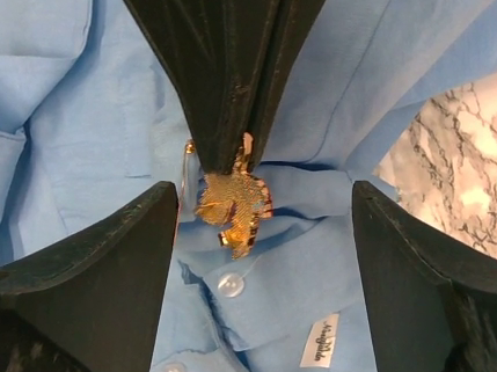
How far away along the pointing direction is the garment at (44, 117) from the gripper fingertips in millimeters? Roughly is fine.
112 millimeters

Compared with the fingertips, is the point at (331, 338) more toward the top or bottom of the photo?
bottom

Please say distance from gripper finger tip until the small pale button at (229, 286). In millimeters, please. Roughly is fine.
70 millimeters

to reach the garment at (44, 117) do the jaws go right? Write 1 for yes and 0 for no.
0

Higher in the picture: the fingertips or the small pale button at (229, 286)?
the fingertips

